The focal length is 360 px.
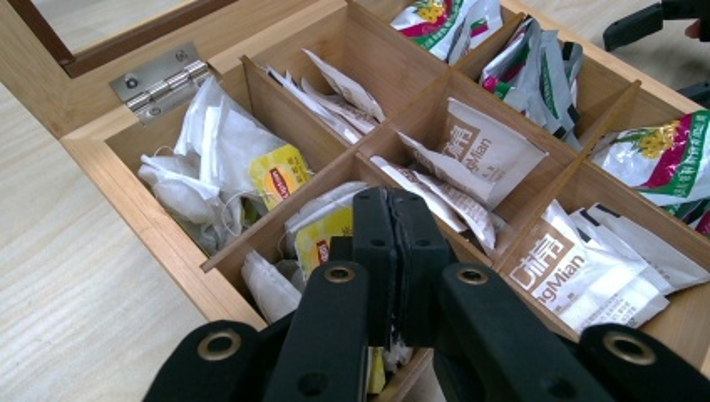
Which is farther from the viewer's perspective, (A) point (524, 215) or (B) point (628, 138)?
(B) point (628, 138)

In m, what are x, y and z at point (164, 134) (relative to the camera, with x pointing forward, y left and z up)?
(0.155, 0.082, 0.029)

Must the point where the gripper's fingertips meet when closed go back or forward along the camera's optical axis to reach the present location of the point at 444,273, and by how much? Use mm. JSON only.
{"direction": "back", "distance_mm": 38}

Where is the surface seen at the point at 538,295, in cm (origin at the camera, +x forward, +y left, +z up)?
(15.2, -7.7, -4.0)

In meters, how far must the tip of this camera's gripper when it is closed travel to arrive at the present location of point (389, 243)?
0.03

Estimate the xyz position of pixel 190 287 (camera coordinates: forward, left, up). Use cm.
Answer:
(11.6, 5.3, -2.8)

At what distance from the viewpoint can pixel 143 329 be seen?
176mm

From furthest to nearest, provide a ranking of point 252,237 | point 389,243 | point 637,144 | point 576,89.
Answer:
point 576,89 > point 637,144 > point 252,237 > point 389,243

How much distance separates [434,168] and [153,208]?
115 mm

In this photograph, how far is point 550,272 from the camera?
0.501 feet

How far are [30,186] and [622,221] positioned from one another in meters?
0.31

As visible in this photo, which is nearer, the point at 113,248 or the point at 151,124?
the point at 151,124

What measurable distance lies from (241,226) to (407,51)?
0.394ft

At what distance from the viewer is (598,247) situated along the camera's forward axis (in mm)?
156

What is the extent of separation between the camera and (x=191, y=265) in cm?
11.9

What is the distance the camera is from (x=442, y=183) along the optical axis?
168 millimetres

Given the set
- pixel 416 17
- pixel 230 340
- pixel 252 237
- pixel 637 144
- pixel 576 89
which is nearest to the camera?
pixel 230 340

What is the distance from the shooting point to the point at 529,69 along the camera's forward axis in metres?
0.18

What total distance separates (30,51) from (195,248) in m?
0.09

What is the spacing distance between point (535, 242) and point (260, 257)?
0.11m

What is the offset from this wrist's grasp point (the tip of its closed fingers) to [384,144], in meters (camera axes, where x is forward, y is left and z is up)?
(0.048, -0.003, 0.032)

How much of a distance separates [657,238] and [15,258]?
0.997ft

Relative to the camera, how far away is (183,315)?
0.18 m

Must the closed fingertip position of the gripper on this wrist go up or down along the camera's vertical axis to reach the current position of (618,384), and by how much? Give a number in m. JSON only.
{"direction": "down", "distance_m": 0.018}

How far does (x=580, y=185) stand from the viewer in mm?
160

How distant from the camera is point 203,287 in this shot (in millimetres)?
116

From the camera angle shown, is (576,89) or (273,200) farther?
(576,89)
